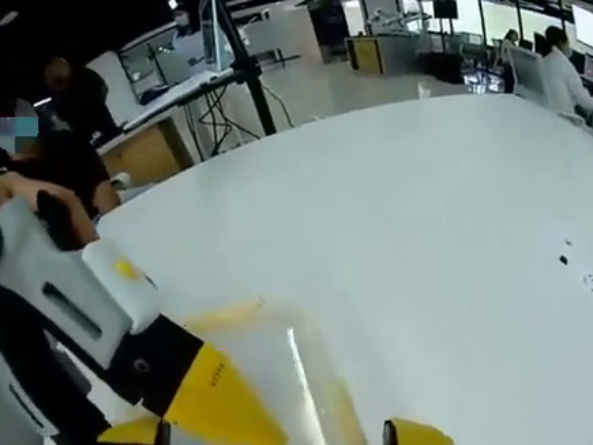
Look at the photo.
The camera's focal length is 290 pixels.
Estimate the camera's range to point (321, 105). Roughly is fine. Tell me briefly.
About 303 centimeters from the camera.

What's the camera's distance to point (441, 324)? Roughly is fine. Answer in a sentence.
I'd say 19 centimeters.

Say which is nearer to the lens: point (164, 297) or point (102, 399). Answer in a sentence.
Point (102, 399) is the nearer one.

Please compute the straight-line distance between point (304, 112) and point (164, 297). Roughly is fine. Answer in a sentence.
I get 294 centimeters.

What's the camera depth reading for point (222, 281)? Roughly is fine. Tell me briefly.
28 centimeters or so.

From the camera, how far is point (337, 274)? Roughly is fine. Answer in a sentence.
Point (337, 274) sits about 25 centimeters away.

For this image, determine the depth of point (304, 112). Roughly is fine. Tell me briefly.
Roughly 292 centimeters from the viewpoint.

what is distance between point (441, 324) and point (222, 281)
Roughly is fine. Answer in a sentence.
That's roughly 21 centimeters.

